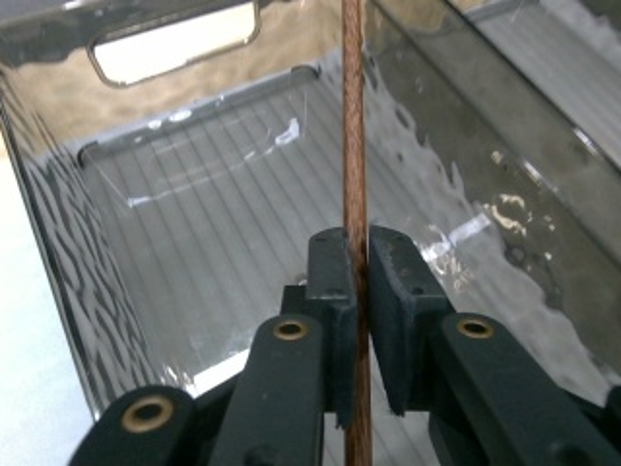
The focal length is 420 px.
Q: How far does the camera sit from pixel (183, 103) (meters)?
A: 0.246 m
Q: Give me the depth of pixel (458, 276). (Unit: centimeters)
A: 20.1 cm
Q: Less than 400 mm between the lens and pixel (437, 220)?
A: Yes
